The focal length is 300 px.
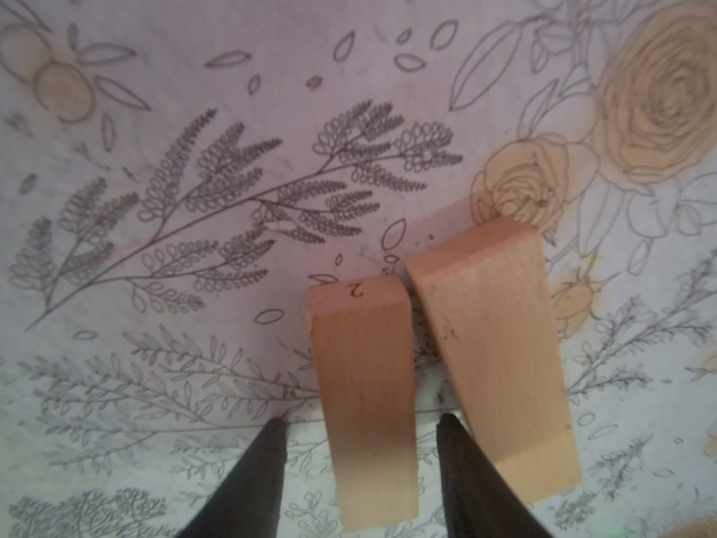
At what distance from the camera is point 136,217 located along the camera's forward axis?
2.87 inches

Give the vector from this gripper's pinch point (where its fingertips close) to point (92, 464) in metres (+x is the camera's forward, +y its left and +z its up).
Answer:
(0.002, 0.086, -0.009)

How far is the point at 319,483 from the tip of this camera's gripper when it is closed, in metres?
0.033

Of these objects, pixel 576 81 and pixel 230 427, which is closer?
pixel 576 81

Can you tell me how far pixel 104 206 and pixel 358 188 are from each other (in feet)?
0.197

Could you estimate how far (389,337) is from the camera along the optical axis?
72 millimetres

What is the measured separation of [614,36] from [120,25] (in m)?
0.106

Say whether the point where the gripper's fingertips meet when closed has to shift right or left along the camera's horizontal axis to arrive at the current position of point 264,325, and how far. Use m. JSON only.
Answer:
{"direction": "left", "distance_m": 0.028}

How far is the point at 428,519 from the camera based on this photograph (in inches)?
4.95

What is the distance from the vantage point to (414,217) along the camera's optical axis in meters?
0.078

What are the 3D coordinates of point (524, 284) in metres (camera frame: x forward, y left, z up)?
(0.072, -0.040, -0.003)

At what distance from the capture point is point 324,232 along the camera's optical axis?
77 mm

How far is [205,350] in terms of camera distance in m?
0.088

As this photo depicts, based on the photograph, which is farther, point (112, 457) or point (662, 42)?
point (112, 457)

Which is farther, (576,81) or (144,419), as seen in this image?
(144,419)

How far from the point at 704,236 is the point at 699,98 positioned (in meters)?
0.039

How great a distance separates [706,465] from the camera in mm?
133

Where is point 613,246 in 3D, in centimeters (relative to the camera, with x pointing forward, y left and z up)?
(8.7, -7.4, 0.6)

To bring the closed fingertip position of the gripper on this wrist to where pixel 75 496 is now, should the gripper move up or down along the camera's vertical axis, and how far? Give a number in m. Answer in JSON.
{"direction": "down", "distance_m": 0.021}

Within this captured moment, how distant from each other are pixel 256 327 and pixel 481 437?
0.071 m

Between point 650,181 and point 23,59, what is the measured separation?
14.9 centimetres

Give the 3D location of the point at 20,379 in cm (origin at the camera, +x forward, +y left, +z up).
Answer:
(8.5, 9.4, -2.9)

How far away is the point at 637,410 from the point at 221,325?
152 millimetres

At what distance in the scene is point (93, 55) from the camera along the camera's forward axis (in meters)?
0.061

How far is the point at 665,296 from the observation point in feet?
0.316
